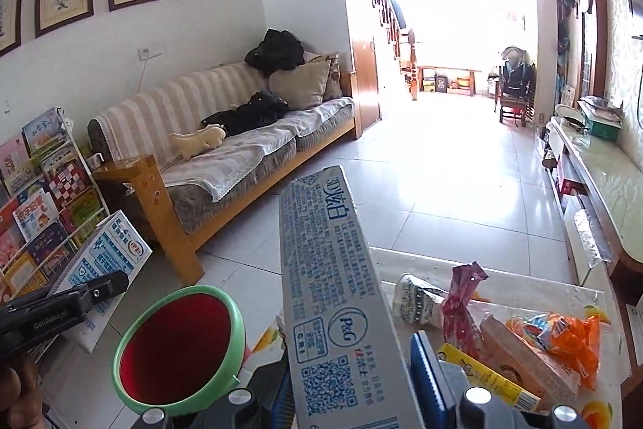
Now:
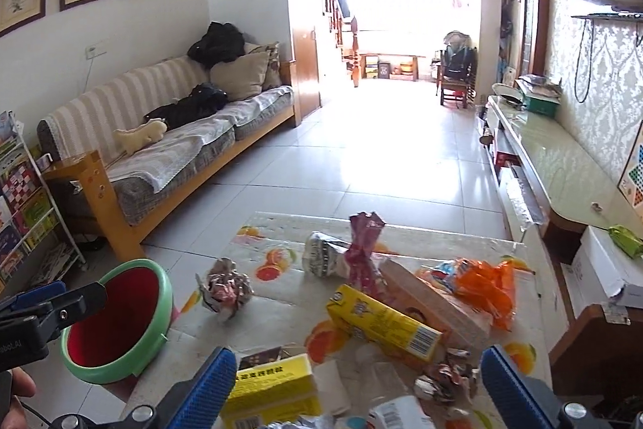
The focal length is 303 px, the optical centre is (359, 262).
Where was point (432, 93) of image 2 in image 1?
[490, 109]
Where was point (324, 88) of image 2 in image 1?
[383, 100]
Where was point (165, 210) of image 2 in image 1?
[223, 220]
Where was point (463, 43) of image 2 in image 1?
[521, 59]
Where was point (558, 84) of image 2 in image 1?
[620, 107]
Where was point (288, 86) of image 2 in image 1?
[349, 97]
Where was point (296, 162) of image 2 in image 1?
[357, 176]
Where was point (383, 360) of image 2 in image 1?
hidden
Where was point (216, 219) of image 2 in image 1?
[275, 232]
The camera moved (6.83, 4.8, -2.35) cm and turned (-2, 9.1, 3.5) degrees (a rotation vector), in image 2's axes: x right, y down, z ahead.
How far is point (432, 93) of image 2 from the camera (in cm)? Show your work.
Same point in image 1: (490, 109)
Lens distortion: too large to triangulate
Depth by eye ≈ 336.6 cm
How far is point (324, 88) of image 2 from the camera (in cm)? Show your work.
Same point in image 1: (383, 100)
Lens distortion: too large to triangulate
Depth by eye ≈ 281.2 cm
